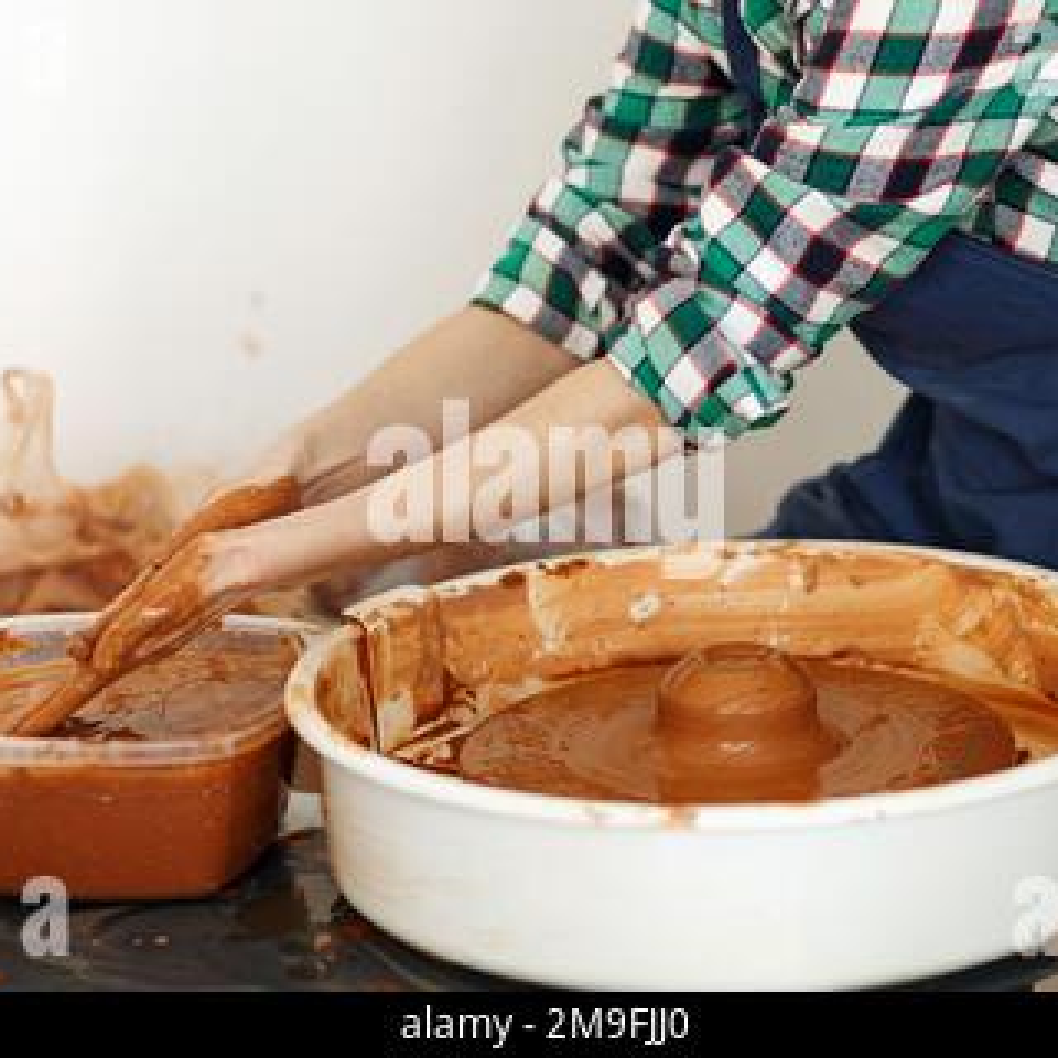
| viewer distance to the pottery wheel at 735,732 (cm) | 165 |
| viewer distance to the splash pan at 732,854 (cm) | 149 |
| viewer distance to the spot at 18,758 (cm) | 166 |
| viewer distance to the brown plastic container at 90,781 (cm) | 165 |
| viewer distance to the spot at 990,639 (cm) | 184 |
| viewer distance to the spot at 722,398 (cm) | 172 |
